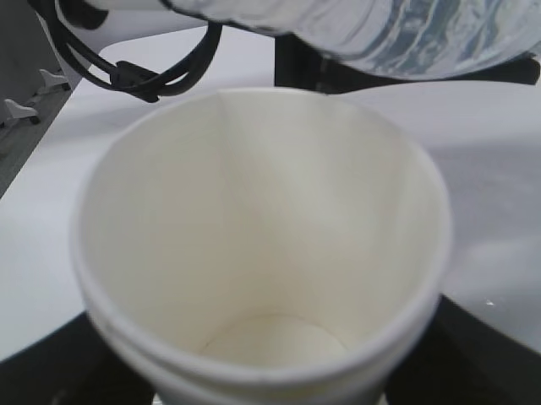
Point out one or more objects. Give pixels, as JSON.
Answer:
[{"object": "cup", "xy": [253, 252]}, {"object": "bottle", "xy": [397, 33]}]

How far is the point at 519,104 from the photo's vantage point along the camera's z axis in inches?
12.22

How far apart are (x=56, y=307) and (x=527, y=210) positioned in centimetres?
24.8

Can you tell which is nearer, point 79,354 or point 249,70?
point 79,354

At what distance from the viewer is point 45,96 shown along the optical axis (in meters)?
2.40

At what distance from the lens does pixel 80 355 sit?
0.07 metres

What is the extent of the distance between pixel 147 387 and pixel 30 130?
2295 millimetres

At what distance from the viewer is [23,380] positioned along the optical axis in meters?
0.06

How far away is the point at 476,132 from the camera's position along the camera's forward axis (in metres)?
0.29

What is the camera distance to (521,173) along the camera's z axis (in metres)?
0.24

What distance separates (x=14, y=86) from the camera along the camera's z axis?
7.136 ft

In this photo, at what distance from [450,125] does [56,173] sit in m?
0.31

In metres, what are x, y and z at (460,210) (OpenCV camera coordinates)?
(0.101, 0.013, 0.225)

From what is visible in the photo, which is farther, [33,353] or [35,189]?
[35,189]

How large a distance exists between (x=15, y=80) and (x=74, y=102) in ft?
6.85

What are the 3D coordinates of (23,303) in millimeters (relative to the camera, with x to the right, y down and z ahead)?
(-132, 62, 222)

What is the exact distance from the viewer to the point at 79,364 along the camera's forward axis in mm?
67
